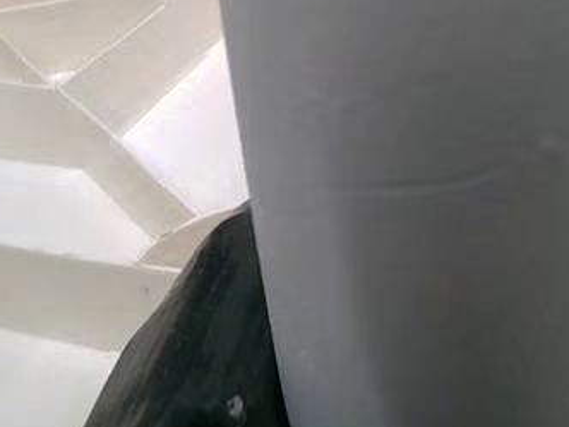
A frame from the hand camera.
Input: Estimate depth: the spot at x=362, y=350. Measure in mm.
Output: 56
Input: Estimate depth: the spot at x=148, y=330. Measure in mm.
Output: 70
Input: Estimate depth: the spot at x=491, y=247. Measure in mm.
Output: 50
